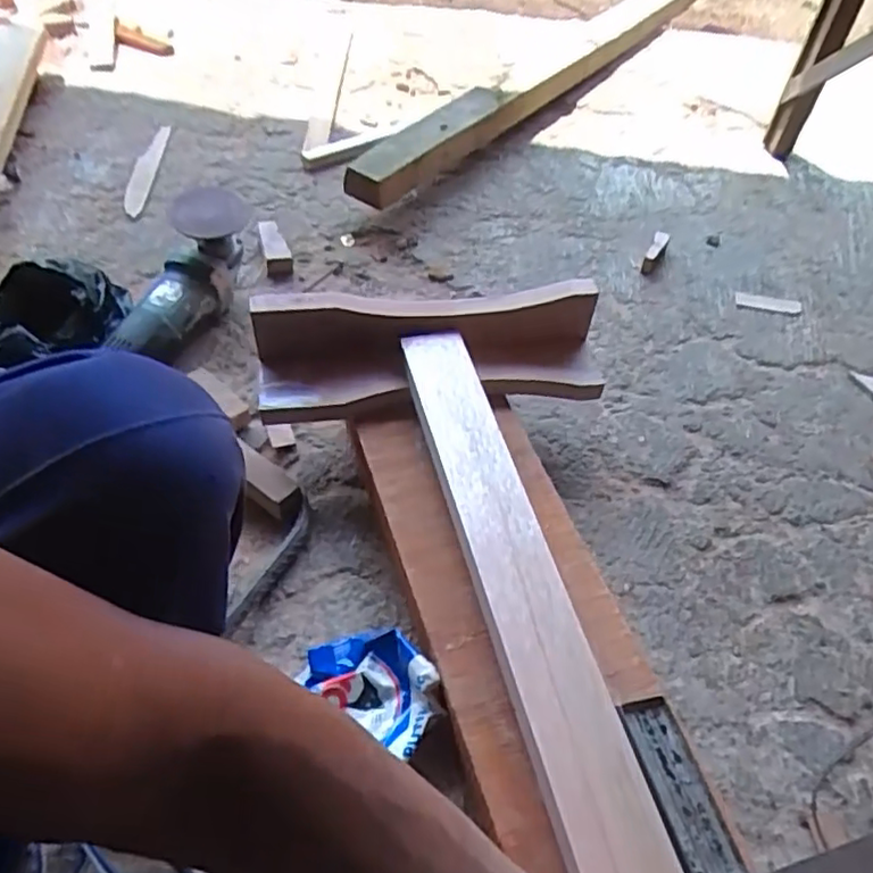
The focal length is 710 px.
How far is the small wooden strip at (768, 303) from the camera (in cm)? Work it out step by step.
Edge pixels: (734, 298), (801, 309)
Real size ≈ 8.8 cm
Size in pixels = √((801 − 734)² + (309 − 298)²) = 68 px
Distance = focal length × real size ÷ size in pixels = 710 × 8.8 ÷ 68 = 91.9 cm
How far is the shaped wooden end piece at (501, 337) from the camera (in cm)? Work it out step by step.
Edge pixels: (257, 355), (588, 330)
Real size ≈ 31.8 cm
Size in pixels = √((588 − 257)² + (355 − 330)²) = 332 px
Distance = focal length × real size ÷ size in pixels = 710 × 31.8 ÷ 332 = 68.0 cm
